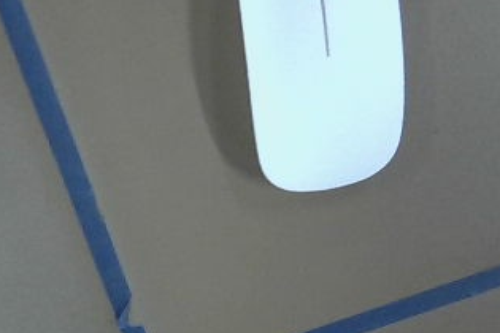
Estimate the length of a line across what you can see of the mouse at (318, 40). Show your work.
Actual size ≈ 5.7 cm
Opposite edges: (245, 49), (400, 31)
Apparent size = sqrt((400 - 245)^2 + (49 - 31)^2) = 156 px
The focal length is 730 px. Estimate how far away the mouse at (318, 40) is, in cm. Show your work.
Depth = focal length * actual size / apparent size = 730 * 5.7 / 156 = 26.7 cm
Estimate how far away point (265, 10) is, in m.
0.263
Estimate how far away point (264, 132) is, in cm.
27.8
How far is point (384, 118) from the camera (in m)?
0.279
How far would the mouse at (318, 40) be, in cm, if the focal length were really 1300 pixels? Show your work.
Depth = focal length * actual size / apparent size = 1300 * 5.7 / 156 = 47.5 cm
